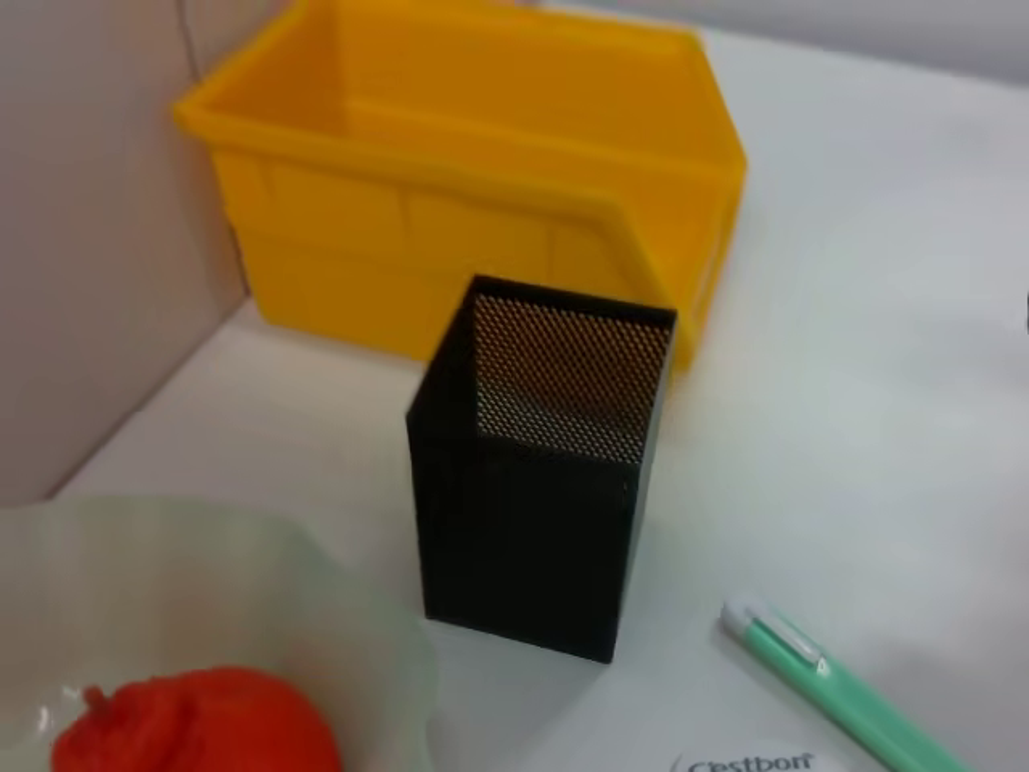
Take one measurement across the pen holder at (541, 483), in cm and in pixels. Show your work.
Physical size ~ 12.9 cm
Edges: (493, 634), (557, 291)
Size in the image = sqrt((557 - 493)**2 + (634 - 291)**2) = 349 px
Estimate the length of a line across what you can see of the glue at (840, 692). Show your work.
Physical size ~ 1.7 cm
Edges: (823, 713), (855, 675)
Size in the image = sqrt((855 - 823)**2 + (713 - 675)**2) = 50 px
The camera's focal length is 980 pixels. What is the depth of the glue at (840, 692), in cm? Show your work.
Distance from the camera = focal length * physical size / size in the image = 980 * 1.7 / 50 = 33.3 cm
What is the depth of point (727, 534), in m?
0.400
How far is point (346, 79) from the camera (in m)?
0.507
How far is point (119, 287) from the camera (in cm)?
41.1
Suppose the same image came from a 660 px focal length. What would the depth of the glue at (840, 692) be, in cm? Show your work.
Distance from the camera = focal length * physical size / size in the image = 660 * 1.7 / 50 = 22.4 cm
